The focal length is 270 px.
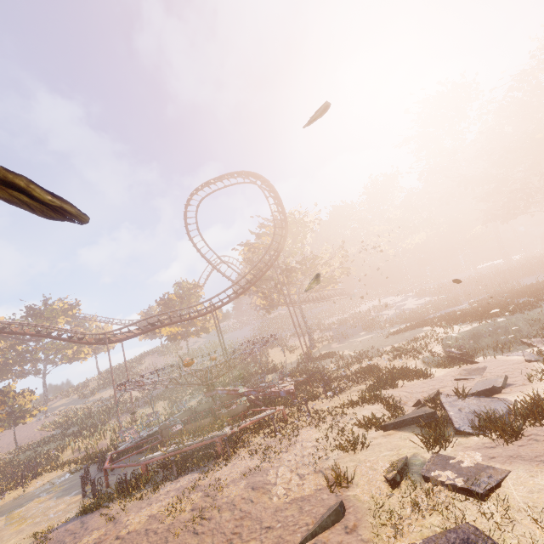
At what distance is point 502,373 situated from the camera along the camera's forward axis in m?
10.4

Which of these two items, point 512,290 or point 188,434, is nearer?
point 188,434

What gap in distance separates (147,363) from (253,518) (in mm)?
66269

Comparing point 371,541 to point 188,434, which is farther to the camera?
point 188,434

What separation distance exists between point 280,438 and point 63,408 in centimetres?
5665

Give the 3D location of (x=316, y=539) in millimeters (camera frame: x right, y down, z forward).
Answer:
(866, 5190, 5281)

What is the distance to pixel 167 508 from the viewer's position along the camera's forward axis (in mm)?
7715

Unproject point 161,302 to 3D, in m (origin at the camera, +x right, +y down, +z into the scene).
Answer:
(-19.20, 5.26, 47.44)

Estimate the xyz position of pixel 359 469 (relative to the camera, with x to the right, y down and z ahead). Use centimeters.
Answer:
(231, 518, 713)

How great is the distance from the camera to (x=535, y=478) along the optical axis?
196 inches

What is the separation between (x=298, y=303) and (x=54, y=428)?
3662 cm

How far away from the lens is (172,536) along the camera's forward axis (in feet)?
20.8

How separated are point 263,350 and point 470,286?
3634 centimetres

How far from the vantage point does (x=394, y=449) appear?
25.0ft

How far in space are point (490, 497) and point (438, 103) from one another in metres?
75.8

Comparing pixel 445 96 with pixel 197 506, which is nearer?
pixel 197 506

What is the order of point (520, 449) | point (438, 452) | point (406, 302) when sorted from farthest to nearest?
point (406, 302)
point (438, 452)
point (520, 449)

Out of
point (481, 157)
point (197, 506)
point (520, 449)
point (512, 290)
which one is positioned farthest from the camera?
point (481, 157)

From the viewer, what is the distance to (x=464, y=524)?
4387 millimetres

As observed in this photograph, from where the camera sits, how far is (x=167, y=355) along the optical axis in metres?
66.2

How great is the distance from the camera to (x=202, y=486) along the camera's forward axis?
8.51 metres

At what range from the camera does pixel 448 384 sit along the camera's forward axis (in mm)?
11219

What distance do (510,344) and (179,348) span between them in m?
67.4
